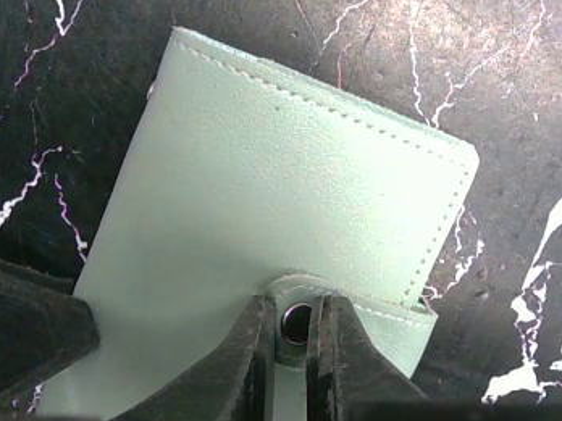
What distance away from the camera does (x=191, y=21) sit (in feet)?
0.486

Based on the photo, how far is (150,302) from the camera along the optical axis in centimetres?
15.3

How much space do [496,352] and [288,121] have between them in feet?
0.274

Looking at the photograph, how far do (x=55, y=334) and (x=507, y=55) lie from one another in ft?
0.398

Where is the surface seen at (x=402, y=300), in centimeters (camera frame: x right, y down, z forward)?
(3.0, 2.2, 15.2)

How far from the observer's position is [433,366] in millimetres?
166

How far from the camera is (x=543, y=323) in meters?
0.162

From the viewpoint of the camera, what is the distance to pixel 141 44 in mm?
150

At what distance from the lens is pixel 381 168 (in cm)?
14.2

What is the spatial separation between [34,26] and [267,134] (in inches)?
2.31

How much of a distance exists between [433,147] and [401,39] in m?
0.027

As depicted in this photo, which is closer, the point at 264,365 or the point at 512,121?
the point at 264,365

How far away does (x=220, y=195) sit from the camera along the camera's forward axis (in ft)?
0.476

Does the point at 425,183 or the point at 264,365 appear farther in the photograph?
the point at 425,183

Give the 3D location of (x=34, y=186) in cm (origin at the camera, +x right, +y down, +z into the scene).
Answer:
(-5.9, -0.6, 15.8)

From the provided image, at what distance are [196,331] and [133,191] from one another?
3.6 cm

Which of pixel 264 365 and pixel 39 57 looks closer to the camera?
pixel 264 365

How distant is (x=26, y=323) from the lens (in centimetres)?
13.8

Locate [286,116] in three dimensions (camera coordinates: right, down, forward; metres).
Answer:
(0.001, -0.020, 0.140)

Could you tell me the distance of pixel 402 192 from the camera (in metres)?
0.143

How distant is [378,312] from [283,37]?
68 millimetres
